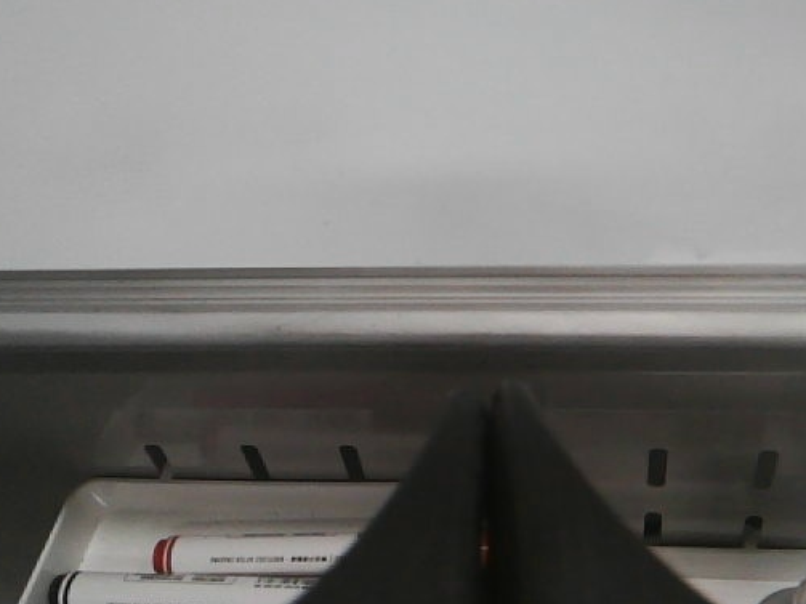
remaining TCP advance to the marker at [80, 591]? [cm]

about 13.8 centimetres

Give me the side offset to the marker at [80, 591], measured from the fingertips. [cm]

left by 15.6 centimetres

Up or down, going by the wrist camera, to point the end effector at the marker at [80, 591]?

down

